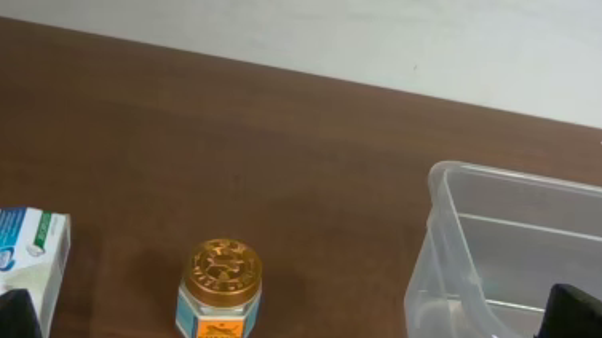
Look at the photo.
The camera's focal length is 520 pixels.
Q: Were the photo reflected across its horizontal midline, where would the box located at (15, 247) end up, right or left?
A: left
Q: For someone behind the camera facing the same way, is the box located at (15, 247) on their right-hand side?
A: no
